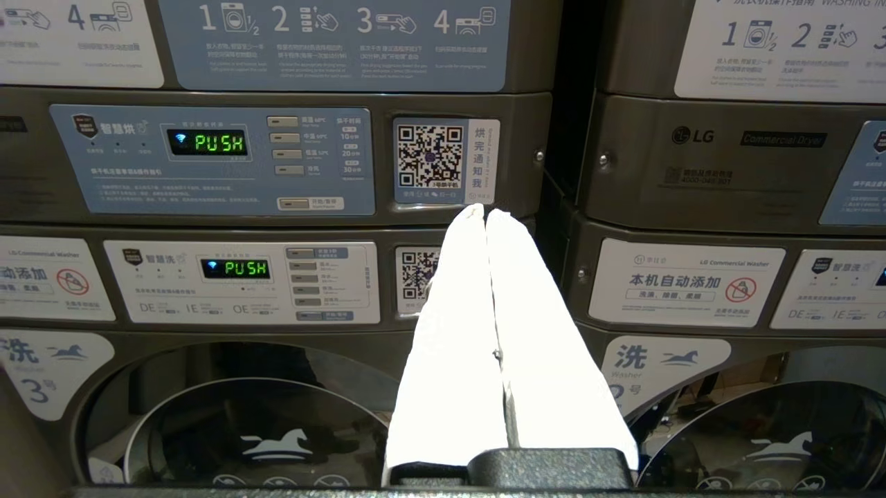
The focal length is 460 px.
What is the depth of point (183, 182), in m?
0.43
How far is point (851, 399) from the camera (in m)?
0.61
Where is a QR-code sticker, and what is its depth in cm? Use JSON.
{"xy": [417, 258], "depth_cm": 49.0}
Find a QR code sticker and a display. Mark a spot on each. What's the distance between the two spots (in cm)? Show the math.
QR code sticker: at (429, 144), depth ≈ 43.2 cm
Display: at (192, 142), depth ≈ 41.7 cm
Gap across the image ≈ 21.7 cm
Depth gap = 43.2 - 41.7 = 1.5 cm
Straight-line distance = √(gap across the image² + depth gap²) = √(21.7² + 1.5²) = 21.8 cm
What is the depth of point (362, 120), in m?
0.41
